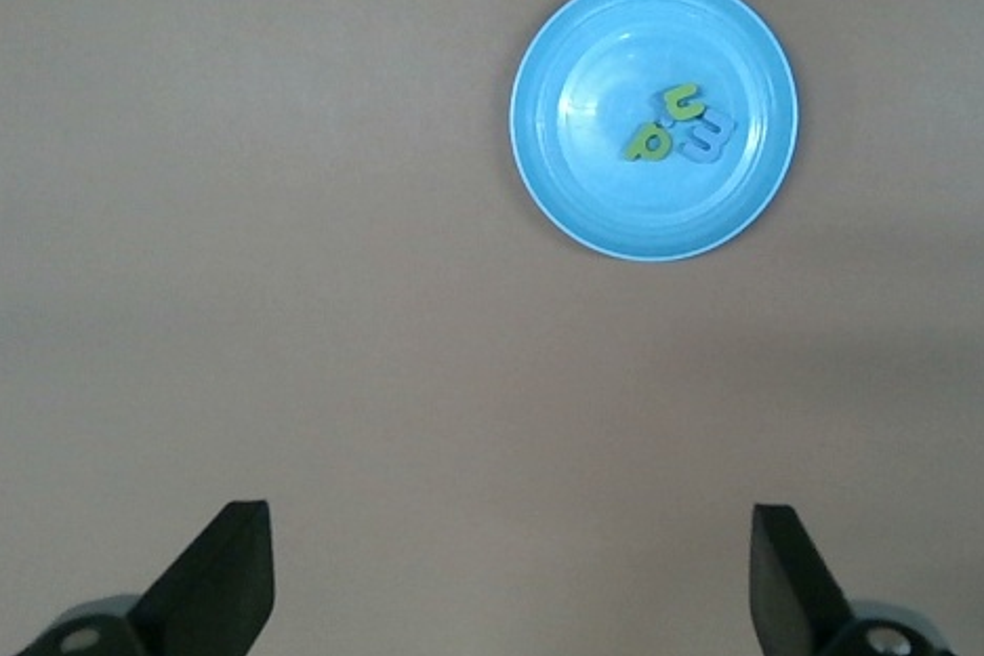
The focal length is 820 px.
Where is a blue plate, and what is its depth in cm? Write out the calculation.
Pixel: (577, 171)
Edge pixels: (509, 117), (797, 117)
Span in the image = 797 - 509 = 288 px
Actual span ~ 20.0 cm
Distance = focal length * actual span / span in the image = 820 * 20.0 / 288 = 56.9 cm
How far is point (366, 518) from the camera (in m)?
0.646
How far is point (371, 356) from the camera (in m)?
0.630
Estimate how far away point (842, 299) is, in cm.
59.8
